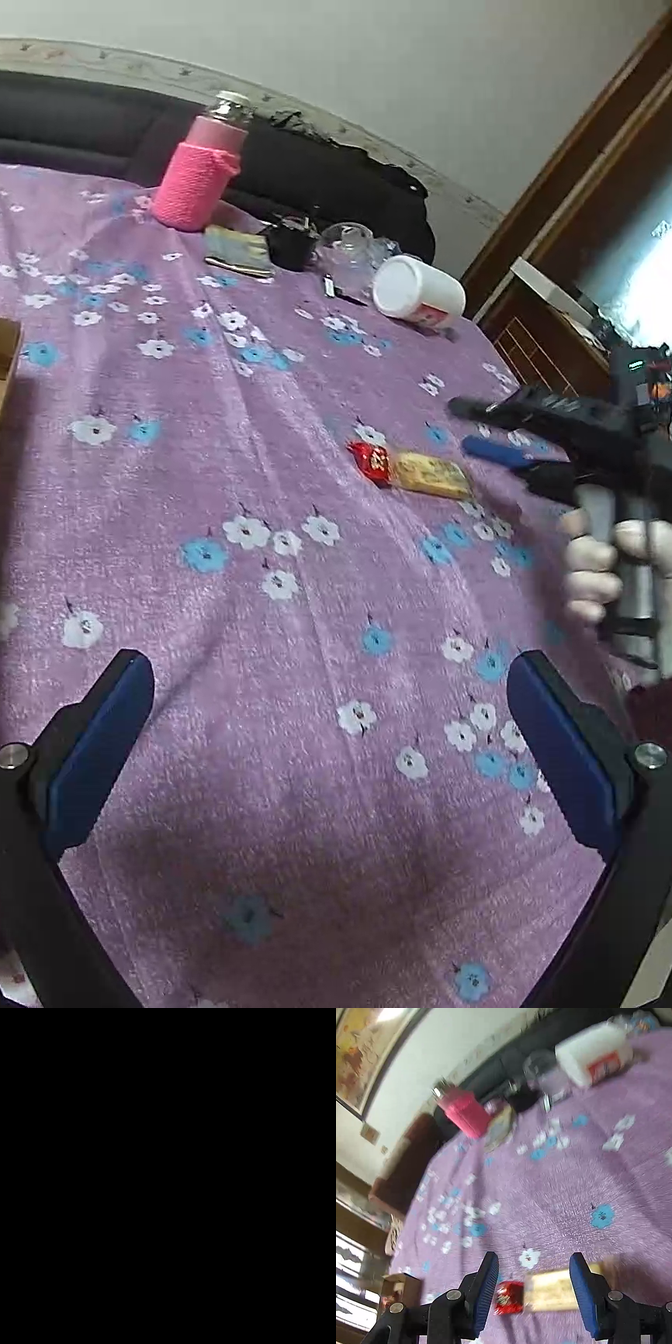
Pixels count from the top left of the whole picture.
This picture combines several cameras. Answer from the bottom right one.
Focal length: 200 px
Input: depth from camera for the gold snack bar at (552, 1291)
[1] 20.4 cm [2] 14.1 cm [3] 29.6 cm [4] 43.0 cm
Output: 2
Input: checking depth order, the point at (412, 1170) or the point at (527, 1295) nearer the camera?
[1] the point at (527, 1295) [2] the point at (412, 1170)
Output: 1
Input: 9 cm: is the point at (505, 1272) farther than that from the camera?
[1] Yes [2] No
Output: 1
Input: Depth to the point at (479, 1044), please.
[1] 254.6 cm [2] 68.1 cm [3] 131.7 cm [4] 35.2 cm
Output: 3
